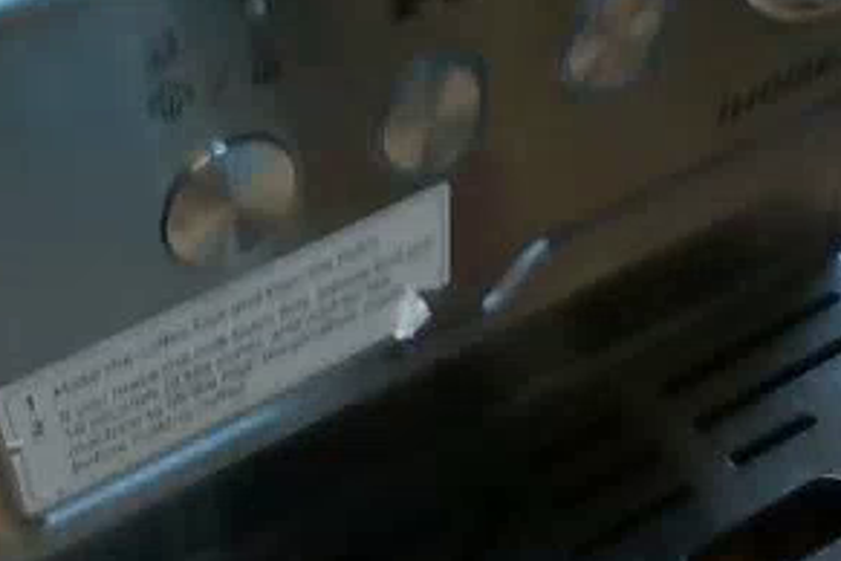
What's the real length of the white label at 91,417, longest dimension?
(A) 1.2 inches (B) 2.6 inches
B
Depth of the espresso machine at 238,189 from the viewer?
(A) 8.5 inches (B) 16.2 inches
A
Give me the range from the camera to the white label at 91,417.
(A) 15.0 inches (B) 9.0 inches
B
